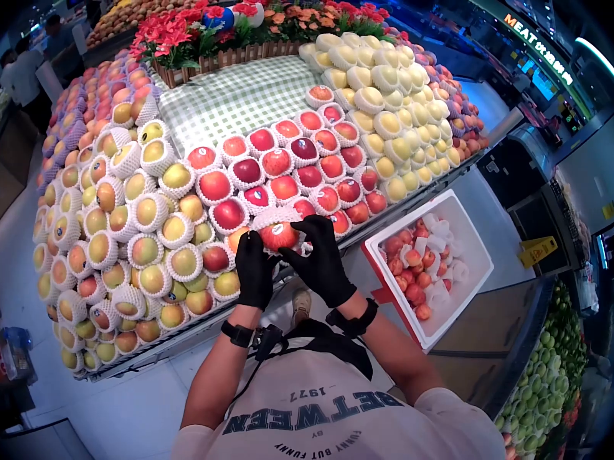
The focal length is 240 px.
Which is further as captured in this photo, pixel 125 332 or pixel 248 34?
pixel 248 34

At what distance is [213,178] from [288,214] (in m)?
0.249

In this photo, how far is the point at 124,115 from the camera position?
0.455 metres

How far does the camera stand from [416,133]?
0.750 meters

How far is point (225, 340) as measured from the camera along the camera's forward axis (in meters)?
0.359

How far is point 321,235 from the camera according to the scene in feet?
1.244

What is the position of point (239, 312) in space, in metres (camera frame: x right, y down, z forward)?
(-0.116, 0.140, 0.379)

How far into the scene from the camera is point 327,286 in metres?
0.395

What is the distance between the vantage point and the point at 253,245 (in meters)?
0.419

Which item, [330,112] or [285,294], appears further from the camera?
[285,294]

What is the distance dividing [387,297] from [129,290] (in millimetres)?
795

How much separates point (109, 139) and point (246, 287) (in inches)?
20.58

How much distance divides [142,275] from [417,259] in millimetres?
961

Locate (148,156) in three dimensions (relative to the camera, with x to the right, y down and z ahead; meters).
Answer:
(-0.351, -0.169, 0.427)

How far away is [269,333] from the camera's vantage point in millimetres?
387

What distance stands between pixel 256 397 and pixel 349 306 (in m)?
0.226

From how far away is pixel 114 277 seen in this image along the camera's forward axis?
41.4 centimetres

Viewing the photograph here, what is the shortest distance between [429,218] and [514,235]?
2.127m

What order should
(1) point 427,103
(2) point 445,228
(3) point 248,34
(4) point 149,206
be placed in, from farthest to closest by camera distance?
(2) point 445,228 → (1) point 427,103 → (3) point 248,34 → (4) point 149,206

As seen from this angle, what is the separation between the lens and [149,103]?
0.462 meters

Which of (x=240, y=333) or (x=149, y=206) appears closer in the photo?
(x=240, y=333)

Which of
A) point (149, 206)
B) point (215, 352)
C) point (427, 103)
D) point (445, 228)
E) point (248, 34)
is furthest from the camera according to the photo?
point (445, 228)

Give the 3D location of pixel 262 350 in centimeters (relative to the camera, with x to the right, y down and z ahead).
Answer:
(-8.1, 21.7, 38.6)
